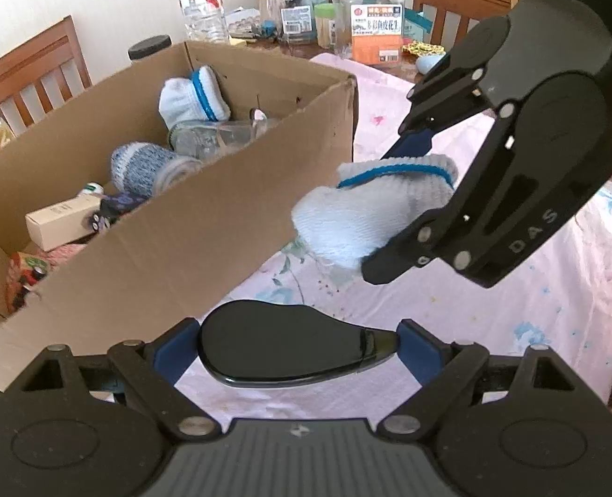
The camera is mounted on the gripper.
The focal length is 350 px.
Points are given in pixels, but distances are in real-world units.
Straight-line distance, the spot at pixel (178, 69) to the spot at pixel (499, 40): 30.9 cm.
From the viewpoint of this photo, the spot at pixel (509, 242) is 10.2 cm away.
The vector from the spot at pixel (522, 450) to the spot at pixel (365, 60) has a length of 49.6 cm.
